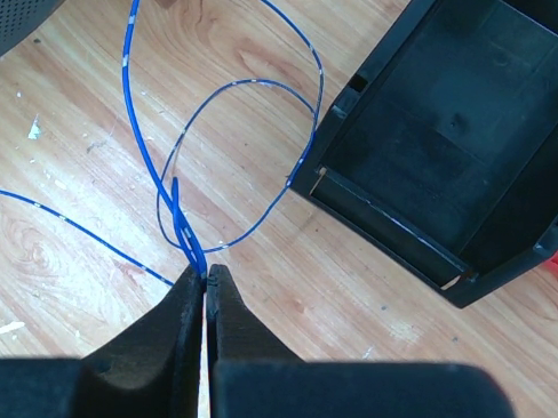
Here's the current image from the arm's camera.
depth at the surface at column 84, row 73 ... 32.2 cm
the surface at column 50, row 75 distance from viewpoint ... 32.2 cm
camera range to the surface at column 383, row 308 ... 31.2 cm
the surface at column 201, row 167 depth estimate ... 31.8 cm
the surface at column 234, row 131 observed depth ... 31.8 cm
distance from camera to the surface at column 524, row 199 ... 28.2 cm
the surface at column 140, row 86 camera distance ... 32.1 cm
